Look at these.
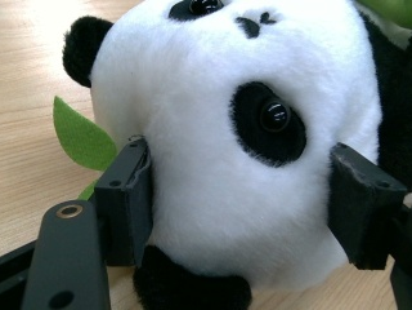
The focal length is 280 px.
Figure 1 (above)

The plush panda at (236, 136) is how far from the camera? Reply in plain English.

Around 73 millimetres.

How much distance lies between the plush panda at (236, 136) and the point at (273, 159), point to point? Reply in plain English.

Roughly 12 millimetres in a straight line.

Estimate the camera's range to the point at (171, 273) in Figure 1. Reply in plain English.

Approximately 84 millimetres.

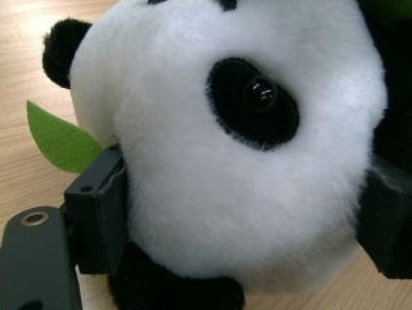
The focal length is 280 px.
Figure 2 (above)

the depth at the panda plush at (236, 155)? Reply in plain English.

I'd say 68 millimetres.

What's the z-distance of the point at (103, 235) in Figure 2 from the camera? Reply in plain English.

Its depth is about 68 millimetres.

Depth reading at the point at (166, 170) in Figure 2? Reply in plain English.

Roughly 72 millimetres from the viewpoint.

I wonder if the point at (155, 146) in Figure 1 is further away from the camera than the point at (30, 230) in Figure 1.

no

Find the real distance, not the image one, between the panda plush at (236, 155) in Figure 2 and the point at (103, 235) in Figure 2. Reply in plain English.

Just about 38 millimetres.

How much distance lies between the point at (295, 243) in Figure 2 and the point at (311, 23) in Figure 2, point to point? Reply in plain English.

~54 millimetres

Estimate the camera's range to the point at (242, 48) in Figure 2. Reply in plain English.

About 68 millimetres.

